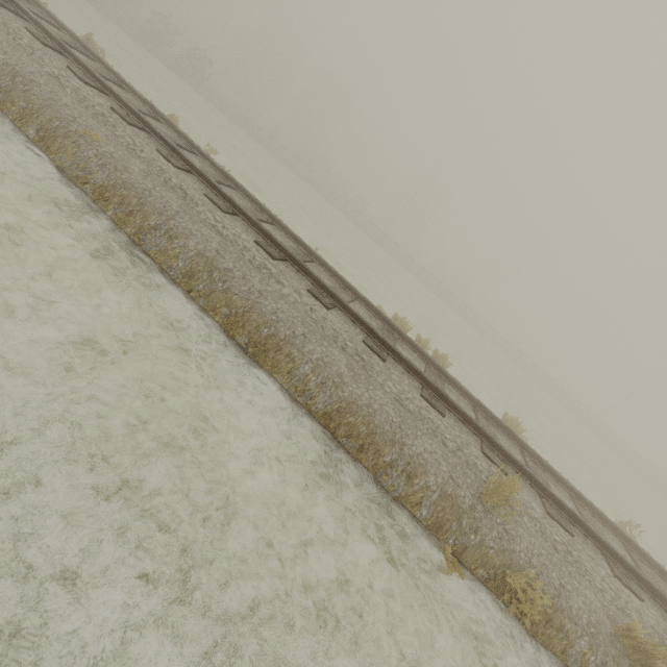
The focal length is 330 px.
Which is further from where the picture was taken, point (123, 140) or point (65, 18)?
point (65, 18)

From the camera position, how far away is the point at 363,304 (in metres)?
7.96

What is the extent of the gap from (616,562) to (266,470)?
253 inches

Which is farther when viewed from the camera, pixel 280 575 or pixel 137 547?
pixel 280 575

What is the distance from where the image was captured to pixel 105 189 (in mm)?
5285

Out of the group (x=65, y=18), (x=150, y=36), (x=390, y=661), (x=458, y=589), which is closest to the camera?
(x=390, y=661)

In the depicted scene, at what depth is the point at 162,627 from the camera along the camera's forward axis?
2490 millimetres

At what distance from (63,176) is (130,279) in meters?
2.16

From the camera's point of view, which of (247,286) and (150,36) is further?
(150,36)

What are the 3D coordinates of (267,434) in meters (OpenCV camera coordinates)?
(-0.89, 1.35, 4.46)

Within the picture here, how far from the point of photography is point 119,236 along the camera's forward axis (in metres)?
5.07

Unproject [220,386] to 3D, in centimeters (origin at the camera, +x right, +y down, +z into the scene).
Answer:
(-155, 72, 456)

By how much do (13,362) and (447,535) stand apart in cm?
536

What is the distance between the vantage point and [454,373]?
1542 centimetres

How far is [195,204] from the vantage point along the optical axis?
6145 mm

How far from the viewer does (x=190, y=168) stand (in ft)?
23.2

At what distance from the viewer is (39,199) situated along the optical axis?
5.03 m

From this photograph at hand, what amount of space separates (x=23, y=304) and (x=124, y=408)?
5.49ft

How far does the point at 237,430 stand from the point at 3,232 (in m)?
3.99

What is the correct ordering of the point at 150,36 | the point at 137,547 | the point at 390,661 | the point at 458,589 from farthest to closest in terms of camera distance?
the point at 150,36 → the point at 458,589 → the point at 390,661 → the point at 137,547

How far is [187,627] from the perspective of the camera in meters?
2.58
